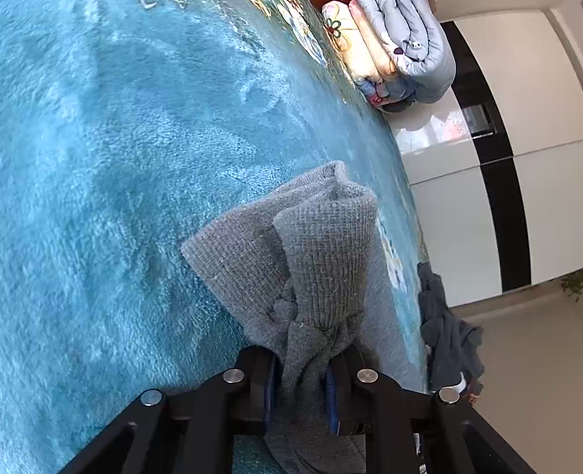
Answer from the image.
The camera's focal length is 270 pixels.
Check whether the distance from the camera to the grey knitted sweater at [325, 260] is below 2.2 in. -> no
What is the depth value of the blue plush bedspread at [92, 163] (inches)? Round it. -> approximately 3 in
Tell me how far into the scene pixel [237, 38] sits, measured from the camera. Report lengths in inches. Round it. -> approximately 7 in
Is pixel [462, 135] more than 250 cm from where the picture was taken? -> no
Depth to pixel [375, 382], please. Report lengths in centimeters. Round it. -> approximately 7 cm
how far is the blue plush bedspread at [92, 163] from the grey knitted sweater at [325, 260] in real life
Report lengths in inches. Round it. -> approximately 3 in
